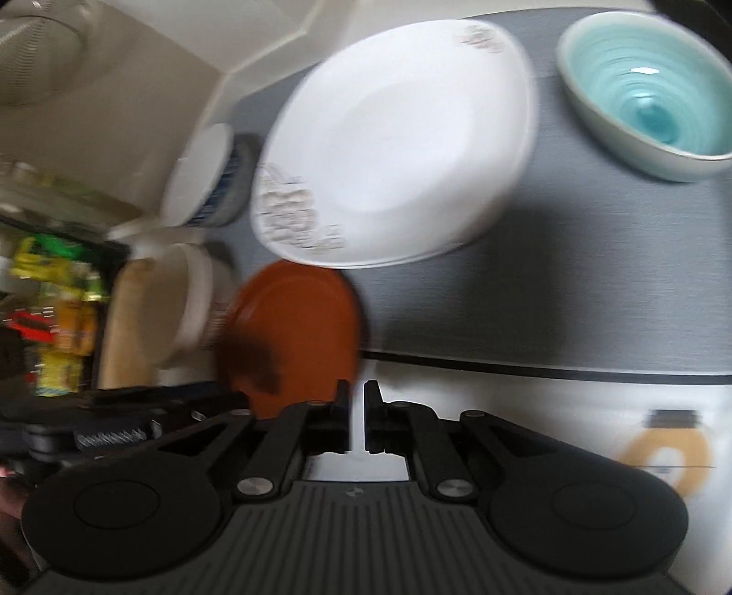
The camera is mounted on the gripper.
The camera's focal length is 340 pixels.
How far from the spot at pixel (x=265, y=43) is the orange plate at (x=293, y=330)? I need it in centimeters. (Use missing if it's out of view.) -> About 34.9 cm.
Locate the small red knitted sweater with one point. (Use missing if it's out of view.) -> missing
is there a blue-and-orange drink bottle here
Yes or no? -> No.
closer one? the spot at pixel (x=185, y=325) / the floral plates at (x=394, y=147)
(Use missing if it's out of view.) -> The floral plates at (x=394, y=147).
